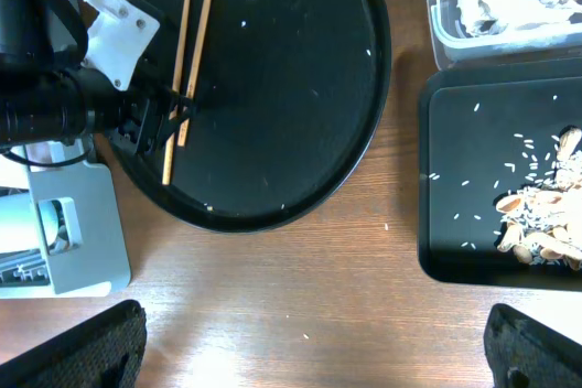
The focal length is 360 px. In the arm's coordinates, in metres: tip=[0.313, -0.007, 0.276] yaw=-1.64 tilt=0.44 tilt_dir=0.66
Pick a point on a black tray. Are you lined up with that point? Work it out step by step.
Black tray: at (295, 74)
Spot straight below the gripper: (398, 197)
Offset right in the image ≈ -0.109 m
Offset up in the image ≈ 0.129 m
Image right, in the arm's axes = (cos(yaw), sin(yaw)) = (cos(-1.64), sin(-1.64)) = (-0.069, -0.998)
Image up, in the arm's axes = (-sin(yaw), cos(yaw)) = (0.998, -0.069)
Move = offset right × image right + offset up × image up = -0.109 × (-0.069, -0.998) + 0.129 × (0.998, -0.069) = (0.136, 0.100) m
Target = tip + move = (0.313, -0.007) + (0.136, 0.100) = (0.449, 0.093) m
Length of the move = √(0.136² + 0.100²) = 0.169 m
Lined up (within 0.02 m)? 0.169 ≥ 0.02, so no
